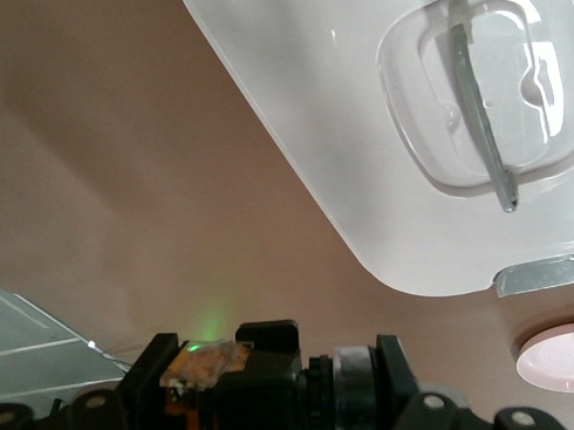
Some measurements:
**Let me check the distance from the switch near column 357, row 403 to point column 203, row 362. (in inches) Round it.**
about 2in

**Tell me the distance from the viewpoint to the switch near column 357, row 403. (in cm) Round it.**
about 13cm

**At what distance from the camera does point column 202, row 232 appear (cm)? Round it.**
about 58cm

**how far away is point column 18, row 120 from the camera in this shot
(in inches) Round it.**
about 19in

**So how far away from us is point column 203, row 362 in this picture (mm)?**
about 140mm

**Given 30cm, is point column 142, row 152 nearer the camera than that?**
nope

